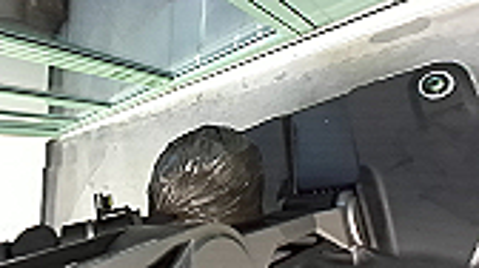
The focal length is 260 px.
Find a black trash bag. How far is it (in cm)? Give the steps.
Location: (206, 189)
Endpoints: (156, 171), (264, 177)
Size in the image = sqrt((264 - 156)^2 + (177 - 171)^2) = 108 px
Actual size ≈ 21.7 cm
Depth = focal length * actual size / size in the image = 260 * 21.7 / 108 = 52.2 cm
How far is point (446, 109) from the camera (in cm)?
50.9
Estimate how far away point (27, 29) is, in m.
1.010
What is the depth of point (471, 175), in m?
0.478
